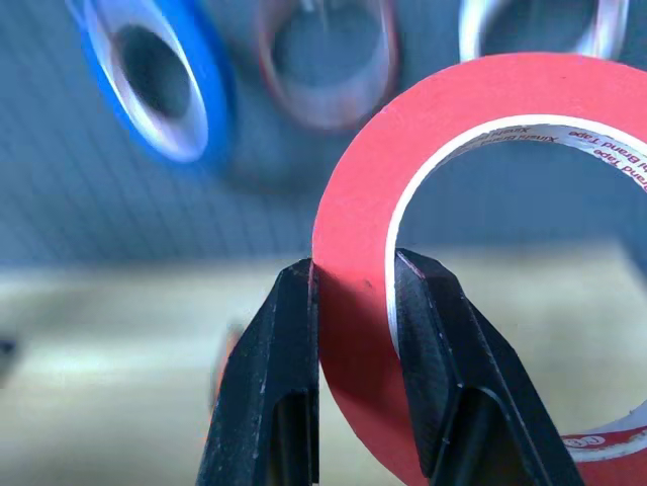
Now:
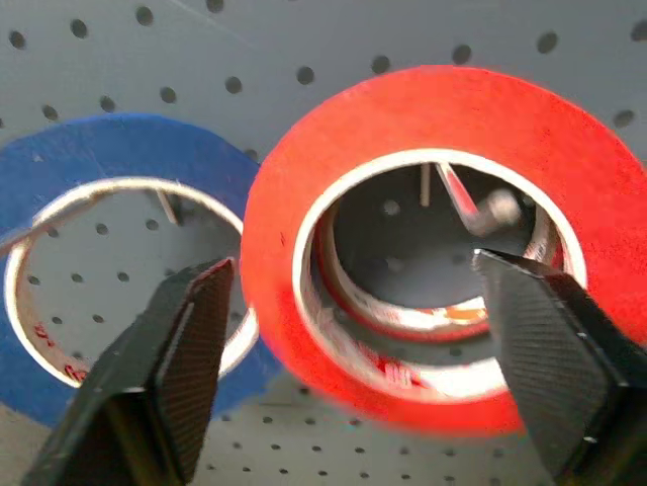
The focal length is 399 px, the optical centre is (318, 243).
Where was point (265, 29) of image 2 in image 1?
out of view
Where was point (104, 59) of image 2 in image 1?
out of view
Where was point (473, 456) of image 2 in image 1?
hidden
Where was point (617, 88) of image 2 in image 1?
out of view
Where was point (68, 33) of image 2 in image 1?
out of view
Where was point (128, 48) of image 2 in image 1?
out of view
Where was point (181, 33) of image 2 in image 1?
out of view
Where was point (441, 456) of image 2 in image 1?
hidden
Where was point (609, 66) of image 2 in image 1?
out of view
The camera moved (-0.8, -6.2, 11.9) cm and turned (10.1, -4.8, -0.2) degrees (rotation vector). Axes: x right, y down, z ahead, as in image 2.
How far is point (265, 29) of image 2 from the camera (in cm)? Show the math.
In image 1: out of view, so can't triangulate
Estimated depth ≈ 13.2 cm
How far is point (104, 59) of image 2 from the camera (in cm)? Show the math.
In image 1: out of view, so can't triangulate
Estimated depth ≈ 14.1 cm
